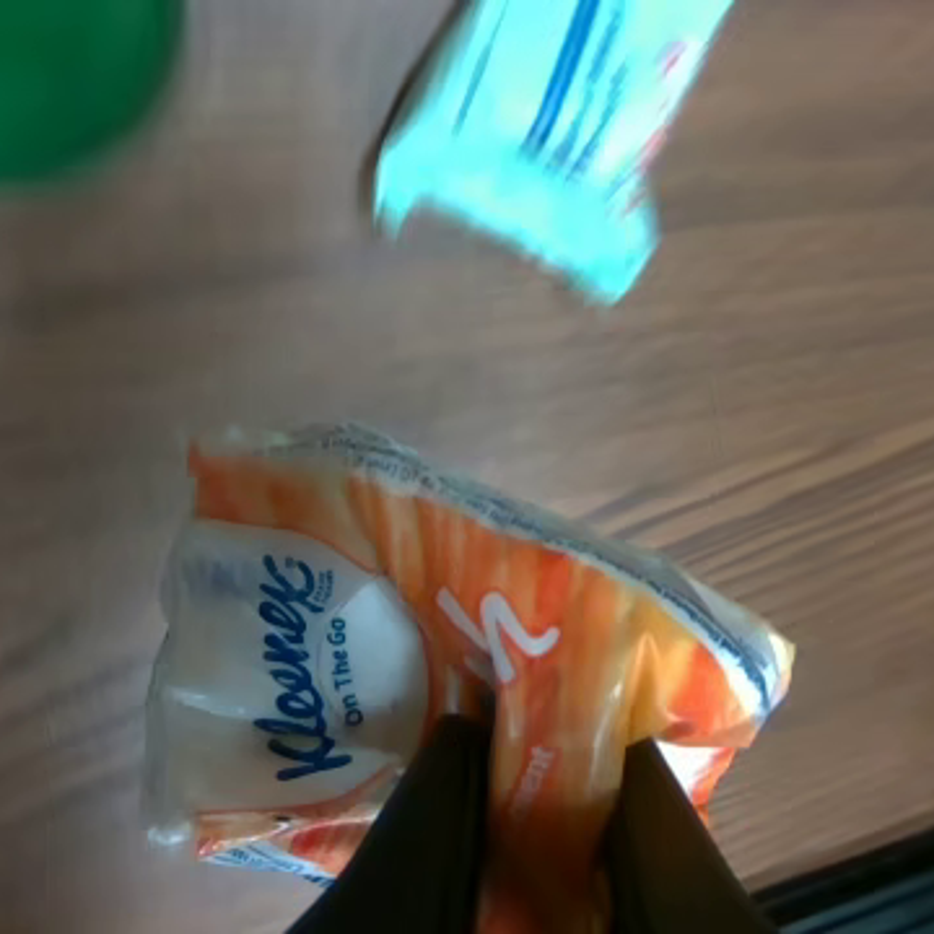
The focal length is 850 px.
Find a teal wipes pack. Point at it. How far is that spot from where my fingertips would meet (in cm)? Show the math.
Where the fingertips would meet: pixel (537, 767), depth ≈ 9.5 cm
Teal wipes pack: pixel (522, 146), depth ≈ 19.5 cm
Ahead = object depth - fingertip depth = 19.5 - 9.5 = 10.0 cm
Right of the fingertips ≈ -0.4 cm
Down from the fingertips ≈ -10.9 cm
Distance = √(ahead² + right² + down²) = √(10.0² + (-0.4)² + (-10.9)²) = 14.8 cm
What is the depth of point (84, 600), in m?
0.235
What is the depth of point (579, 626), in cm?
7.9
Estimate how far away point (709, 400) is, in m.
0.270
